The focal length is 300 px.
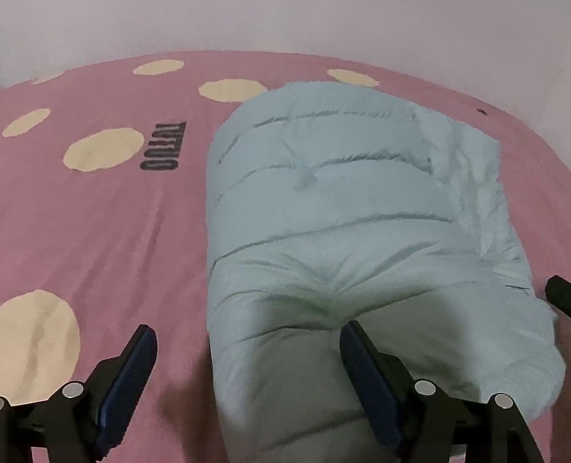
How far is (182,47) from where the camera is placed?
2.025 feet

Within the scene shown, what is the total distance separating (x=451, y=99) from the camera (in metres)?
0.598

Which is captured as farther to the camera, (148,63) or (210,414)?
(148,63)

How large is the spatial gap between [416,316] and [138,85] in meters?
0.541

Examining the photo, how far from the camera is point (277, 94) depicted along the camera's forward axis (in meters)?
0.229

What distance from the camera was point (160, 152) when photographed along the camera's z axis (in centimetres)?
30.4

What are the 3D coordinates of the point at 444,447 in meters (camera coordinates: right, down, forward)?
(0.038, 0.047, 0.049)

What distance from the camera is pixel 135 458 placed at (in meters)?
0.110

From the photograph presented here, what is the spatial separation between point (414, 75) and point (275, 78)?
17.56 inches

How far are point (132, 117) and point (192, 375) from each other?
352 millimetres

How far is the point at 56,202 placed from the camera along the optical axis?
0.233 m

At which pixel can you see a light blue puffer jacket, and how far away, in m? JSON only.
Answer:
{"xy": [356, 237], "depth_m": 0.146}

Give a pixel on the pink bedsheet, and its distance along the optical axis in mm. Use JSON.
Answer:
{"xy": [25, 228], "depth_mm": 206}

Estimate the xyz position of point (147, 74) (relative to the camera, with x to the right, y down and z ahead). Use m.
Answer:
(-0.255, -0.310, 0.484)

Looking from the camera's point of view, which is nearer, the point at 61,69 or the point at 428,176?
the point at 428,176

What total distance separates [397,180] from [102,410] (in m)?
0.179

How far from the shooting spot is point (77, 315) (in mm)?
162

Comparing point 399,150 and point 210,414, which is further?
point 399,150

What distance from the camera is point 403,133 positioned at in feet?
0.680
